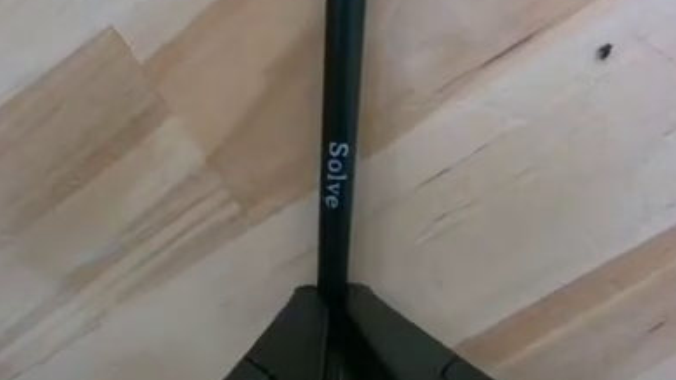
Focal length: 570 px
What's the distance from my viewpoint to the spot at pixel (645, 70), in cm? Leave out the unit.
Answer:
10.3
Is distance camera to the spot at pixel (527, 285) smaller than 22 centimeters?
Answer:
yes
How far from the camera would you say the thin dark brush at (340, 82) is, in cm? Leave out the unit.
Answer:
9.5
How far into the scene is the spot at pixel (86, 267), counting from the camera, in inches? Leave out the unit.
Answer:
4.1
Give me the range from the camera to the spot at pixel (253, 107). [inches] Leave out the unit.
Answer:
3.9
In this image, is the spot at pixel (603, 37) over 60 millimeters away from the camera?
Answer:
yes
